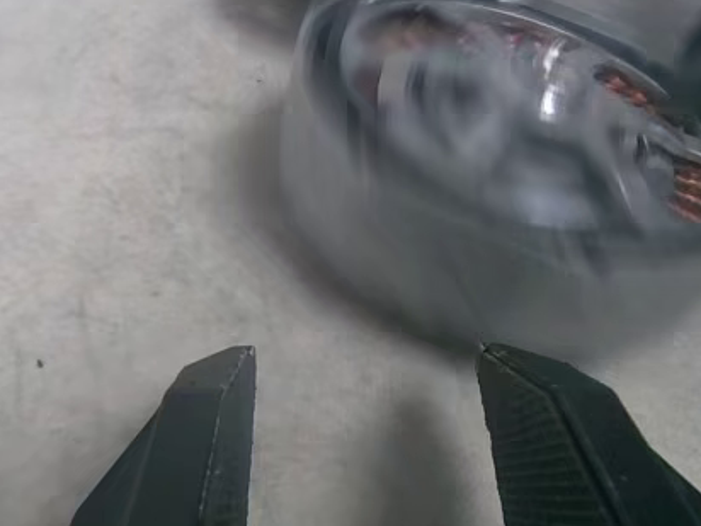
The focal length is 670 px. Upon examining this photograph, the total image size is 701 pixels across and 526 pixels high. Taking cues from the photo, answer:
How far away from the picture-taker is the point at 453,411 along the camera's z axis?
0.287ft

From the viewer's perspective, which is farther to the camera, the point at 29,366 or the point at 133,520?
the point at 29,366

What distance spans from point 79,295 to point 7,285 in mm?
12

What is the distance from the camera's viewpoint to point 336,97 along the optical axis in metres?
0.125

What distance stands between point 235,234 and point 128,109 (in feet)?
0.128

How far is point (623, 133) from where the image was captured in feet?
0.411

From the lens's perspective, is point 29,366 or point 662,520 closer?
point 662,520

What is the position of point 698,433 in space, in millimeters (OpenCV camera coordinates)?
(45, 22, 90)

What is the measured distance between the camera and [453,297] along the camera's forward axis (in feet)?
0.304

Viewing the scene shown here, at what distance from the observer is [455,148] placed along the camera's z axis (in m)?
0.115

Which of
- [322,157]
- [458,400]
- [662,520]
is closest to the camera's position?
[662,520]

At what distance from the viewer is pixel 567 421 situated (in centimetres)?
7.5

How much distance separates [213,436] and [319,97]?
0.071 meters

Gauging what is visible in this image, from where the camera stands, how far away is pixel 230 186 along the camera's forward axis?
12.0cm

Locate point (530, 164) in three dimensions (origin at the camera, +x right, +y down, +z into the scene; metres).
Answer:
(0.029, -0.016, 0.116)

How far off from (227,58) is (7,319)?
71mm

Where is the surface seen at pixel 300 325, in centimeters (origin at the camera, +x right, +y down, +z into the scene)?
(-0.8, 1.0, 10.1)

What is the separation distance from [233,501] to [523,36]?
108 millimetres

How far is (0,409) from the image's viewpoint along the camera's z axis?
8.5cm

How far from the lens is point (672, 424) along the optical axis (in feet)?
0.294

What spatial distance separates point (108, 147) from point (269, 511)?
0.079 m

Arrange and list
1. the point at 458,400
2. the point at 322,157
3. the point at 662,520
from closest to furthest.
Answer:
the point at 662,520 → the point at 458,400 → the point at 322,157

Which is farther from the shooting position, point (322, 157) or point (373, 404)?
point (322, 157)
